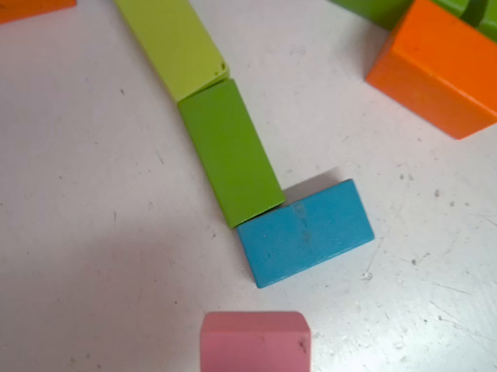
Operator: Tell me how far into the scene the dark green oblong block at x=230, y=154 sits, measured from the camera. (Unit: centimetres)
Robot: Close to 15.1 centimetres.
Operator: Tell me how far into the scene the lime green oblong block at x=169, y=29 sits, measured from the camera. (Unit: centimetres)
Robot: Close to 15.2 centimetres.
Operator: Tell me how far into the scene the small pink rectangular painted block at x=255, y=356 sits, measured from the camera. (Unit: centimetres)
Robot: Close to 8.4 centimetres.
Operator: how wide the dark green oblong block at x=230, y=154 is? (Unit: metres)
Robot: That'd be about 0.028 metres.
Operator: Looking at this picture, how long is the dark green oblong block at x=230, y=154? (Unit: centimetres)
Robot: Probably 6.0 centimetres.
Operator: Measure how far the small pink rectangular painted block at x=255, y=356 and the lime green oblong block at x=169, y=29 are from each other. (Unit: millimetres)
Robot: It's about 140 millimetres.
